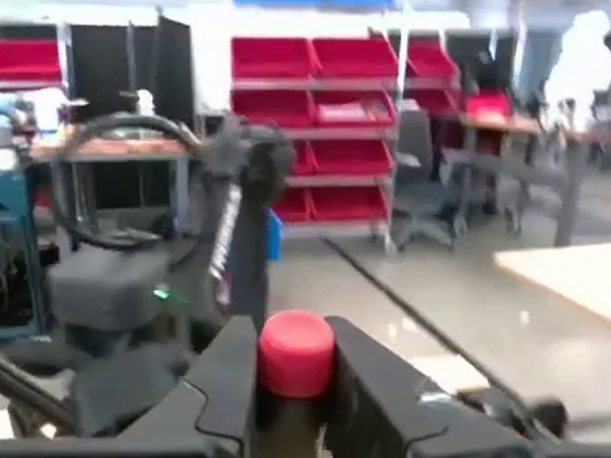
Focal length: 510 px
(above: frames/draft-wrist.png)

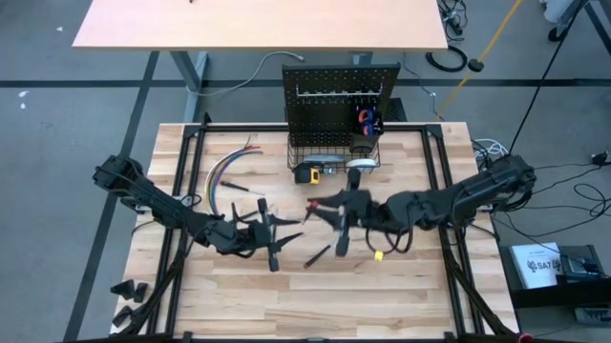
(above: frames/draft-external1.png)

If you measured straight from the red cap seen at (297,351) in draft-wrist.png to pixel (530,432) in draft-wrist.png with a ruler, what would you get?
About 0.73 meters.
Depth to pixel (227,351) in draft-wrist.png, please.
About 0.08 meters.
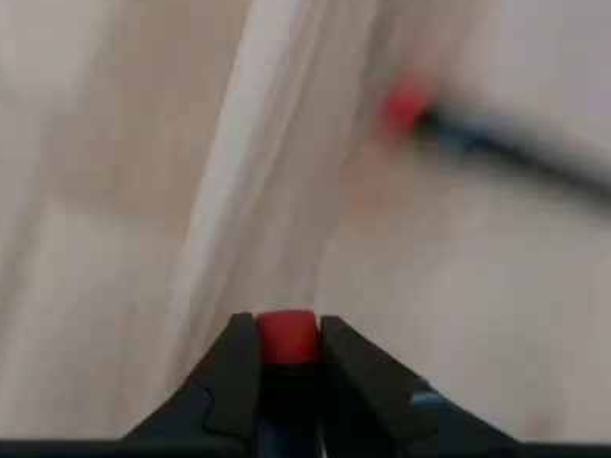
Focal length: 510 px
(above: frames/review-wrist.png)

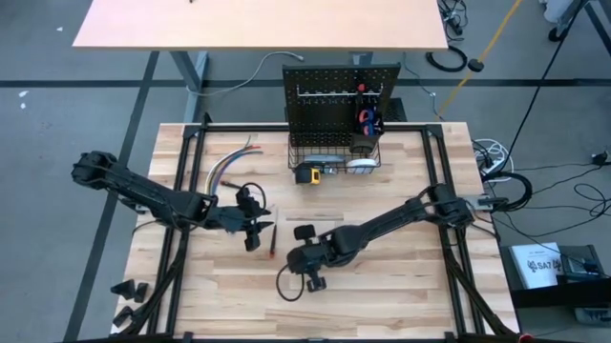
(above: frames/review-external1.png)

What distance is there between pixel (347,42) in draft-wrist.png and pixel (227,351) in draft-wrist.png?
About 3.75 meters.
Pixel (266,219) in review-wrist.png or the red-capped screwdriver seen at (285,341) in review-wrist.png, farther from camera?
Pixel (266,219) in review-wrist.png.
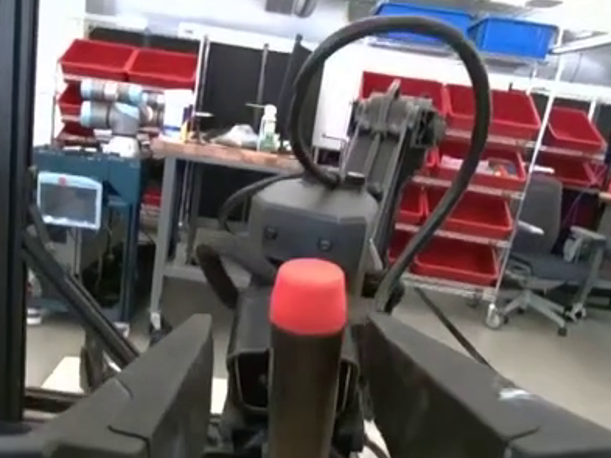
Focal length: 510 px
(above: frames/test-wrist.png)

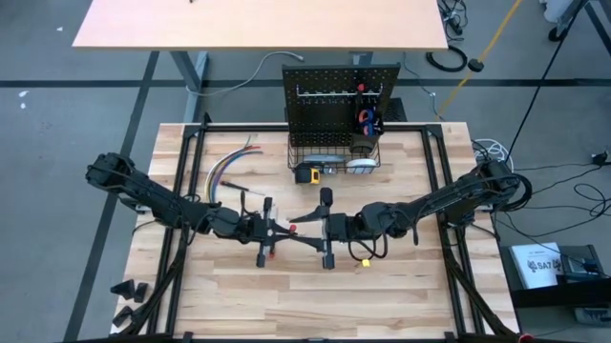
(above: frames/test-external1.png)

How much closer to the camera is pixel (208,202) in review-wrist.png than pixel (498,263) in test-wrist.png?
3.43 meters.
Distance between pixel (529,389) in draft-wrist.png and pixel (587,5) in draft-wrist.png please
About 4.11 meters.
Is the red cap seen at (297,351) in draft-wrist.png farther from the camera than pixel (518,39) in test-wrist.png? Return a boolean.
False
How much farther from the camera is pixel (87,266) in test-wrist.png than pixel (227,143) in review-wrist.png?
2.20 meters.
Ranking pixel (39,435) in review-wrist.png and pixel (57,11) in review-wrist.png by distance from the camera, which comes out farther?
Pixel (57,11) in review-wrist.png.
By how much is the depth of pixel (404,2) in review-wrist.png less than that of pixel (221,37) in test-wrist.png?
3.68 meters.
